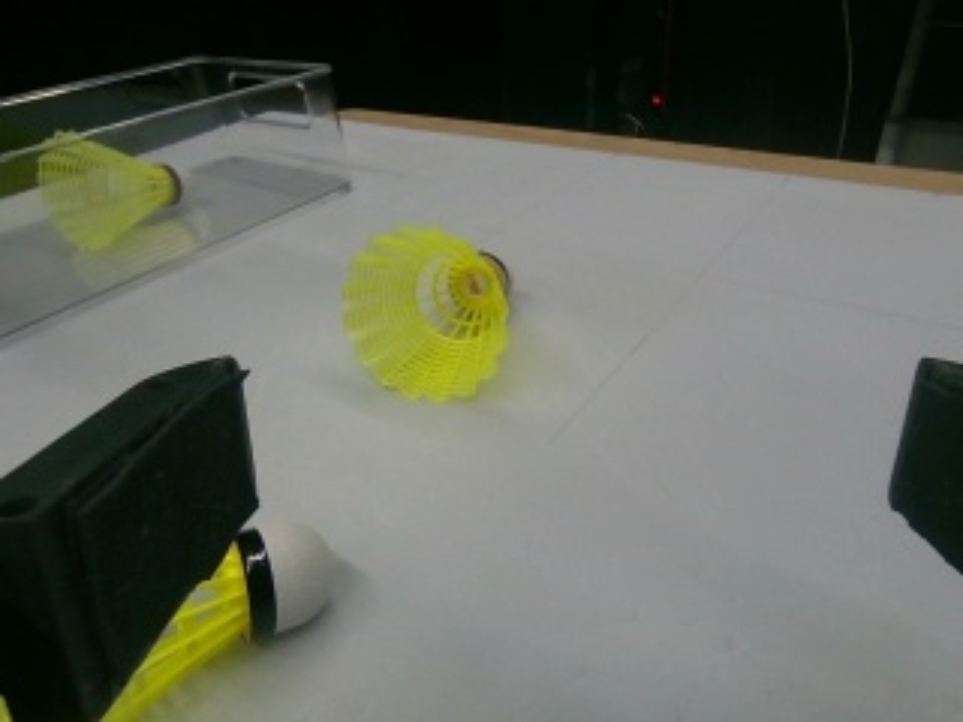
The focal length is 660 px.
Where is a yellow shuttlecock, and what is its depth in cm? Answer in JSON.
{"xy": [425, 287], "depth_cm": 24.4}
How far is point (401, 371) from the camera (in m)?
0.24
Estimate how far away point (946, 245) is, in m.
0.31
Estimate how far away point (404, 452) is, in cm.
21.8
